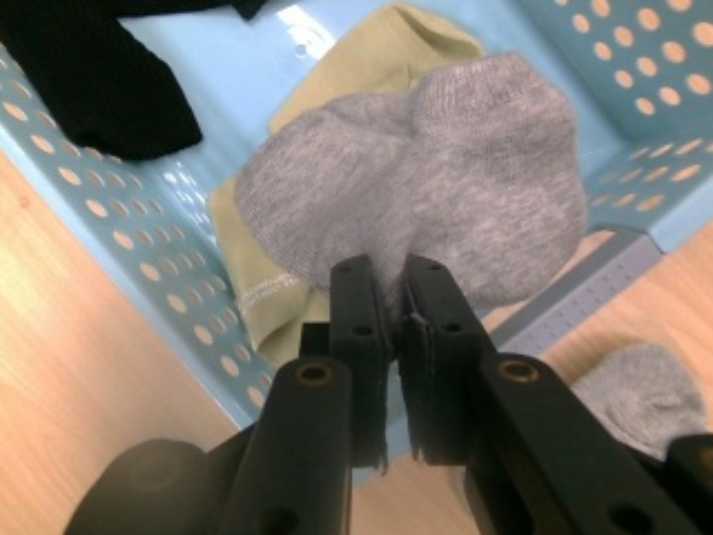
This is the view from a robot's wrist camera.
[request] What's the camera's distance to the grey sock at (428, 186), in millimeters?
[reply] Somewhere near 112mm.
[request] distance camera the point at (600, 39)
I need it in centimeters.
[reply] Roughly 20.4cm.
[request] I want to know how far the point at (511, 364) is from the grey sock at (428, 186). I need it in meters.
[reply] About 0.051m.
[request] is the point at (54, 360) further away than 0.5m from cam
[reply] No
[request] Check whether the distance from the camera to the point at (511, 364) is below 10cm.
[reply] Yes
